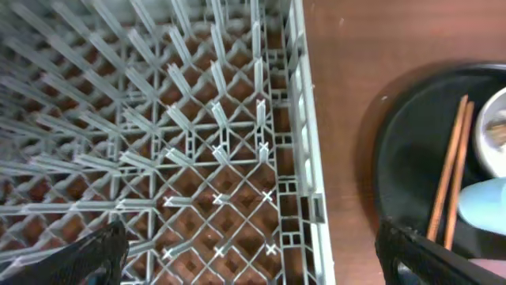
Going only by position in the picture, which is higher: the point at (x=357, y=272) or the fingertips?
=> the fingertips
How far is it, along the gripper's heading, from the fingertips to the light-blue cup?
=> 17.6 cm
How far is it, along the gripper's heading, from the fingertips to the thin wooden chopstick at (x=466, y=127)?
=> 27.1 cm
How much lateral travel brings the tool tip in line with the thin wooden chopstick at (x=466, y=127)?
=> right: 30.9 cm
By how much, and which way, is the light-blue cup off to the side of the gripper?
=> right: 27.7 cm
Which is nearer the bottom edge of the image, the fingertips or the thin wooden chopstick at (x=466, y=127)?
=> the fingertips
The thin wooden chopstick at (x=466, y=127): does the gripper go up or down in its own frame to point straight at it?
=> down
